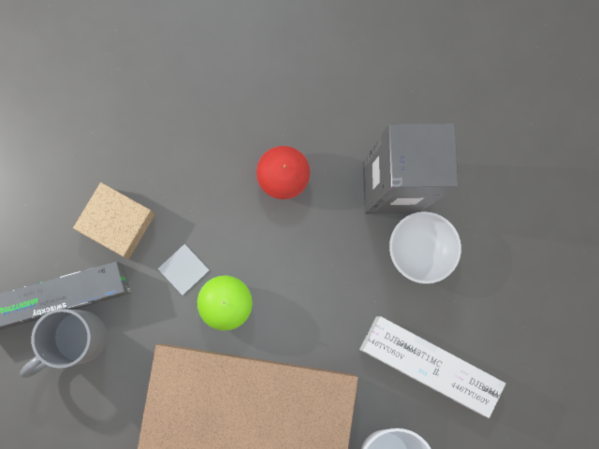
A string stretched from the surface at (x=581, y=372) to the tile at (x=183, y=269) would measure 51.9 cm.
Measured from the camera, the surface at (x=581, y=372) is 95.4 cm away.
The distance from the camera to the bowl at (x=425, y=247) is 95.9 cm.
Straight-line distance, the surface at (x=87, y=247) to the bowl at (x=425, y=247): 42.9 cm.
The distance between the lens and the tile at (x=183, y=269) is 93.8 cm.
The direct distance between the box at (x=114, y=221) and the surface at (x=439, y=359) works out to 42.9 cm.
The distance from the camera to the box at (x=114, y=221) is 90.3 cm.
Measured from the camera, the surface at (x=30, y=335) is 91.9 cm away.
